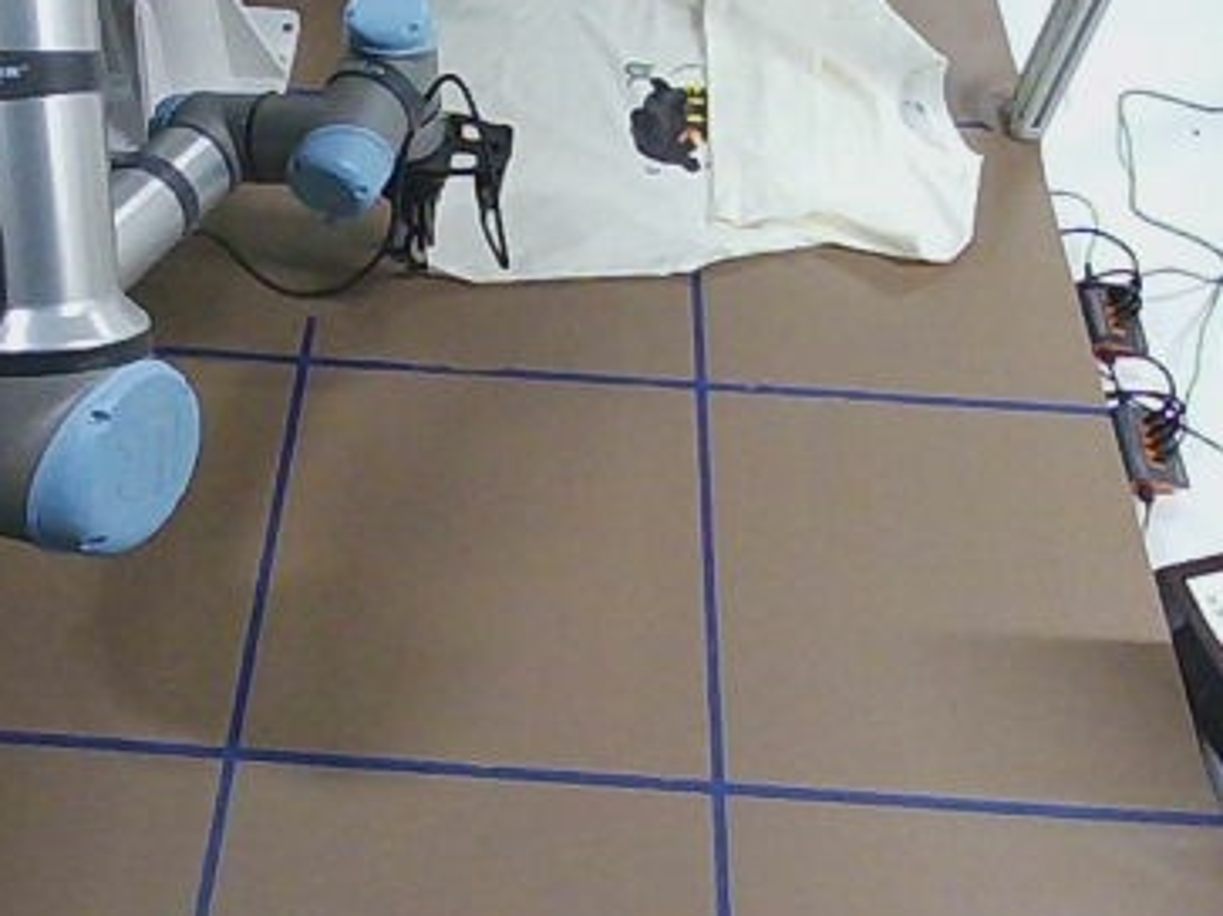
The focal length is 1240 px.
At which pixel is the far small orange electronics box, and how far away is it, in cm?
(1110, 308), 138.2 cm
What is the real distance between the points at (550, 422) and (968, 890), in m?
0.535
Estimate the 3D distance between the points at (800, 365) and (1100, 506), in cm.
30.3
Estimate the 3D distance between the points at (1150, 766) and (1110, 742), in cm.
3.4
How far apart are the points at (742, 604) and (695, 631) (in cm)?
5.0
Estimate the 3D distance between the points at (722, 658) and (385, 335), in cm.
46.4
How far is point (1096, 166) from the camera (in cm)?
156.1
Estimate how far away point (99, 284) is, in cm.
69.7
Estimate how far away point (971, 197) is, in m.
1.376
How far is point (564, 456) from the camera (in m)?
1.188
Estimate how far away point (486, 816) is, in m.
0.992
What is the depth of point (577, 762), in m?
1.017
